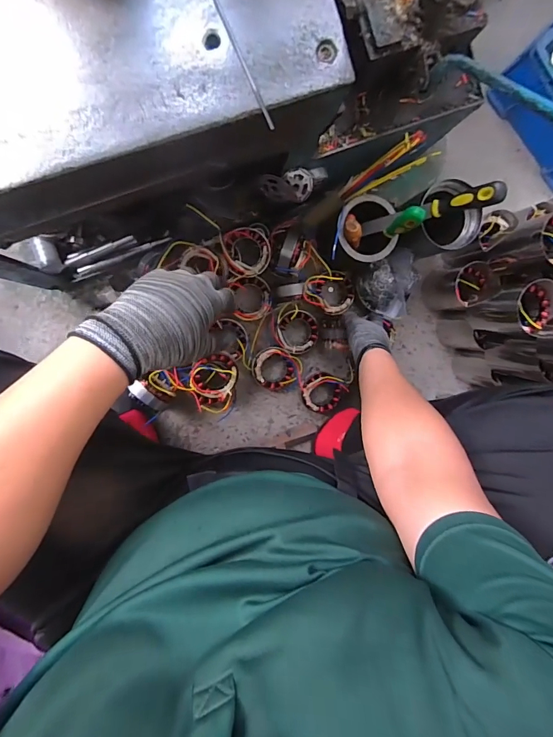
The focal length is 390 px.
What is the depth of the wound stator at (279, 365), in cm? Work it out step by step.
Edge pixels: (251, 366), (300, 366)
Physical span ≈ 10.1 cm
Span in the image = 300 - 251 = 49 px
Depth = focal length × physical span / span in the image = 390 × 10.1 / 49 = 80.4 cm
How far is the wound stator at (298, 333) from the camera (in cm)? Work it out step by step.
Edge pixels: (295, 305), (295, 355)
Physical span ≈ 10.5 cm
Span in the image = 355 - 305 = 50 px
Depth = focal length × physical span / span in the image = 390 × 10.5 / 50 = 81.9 cm
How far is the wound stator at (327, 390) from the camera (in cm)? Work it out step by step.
Edge pixels: (300, 390), (347, 390)
Physical span ≈ 10.0 cm
Span in the image = 347 - 300 = 47 px
Depth = focal length × physical span / span in the image = 390 × 10.0 / 47 = 83.0 cm
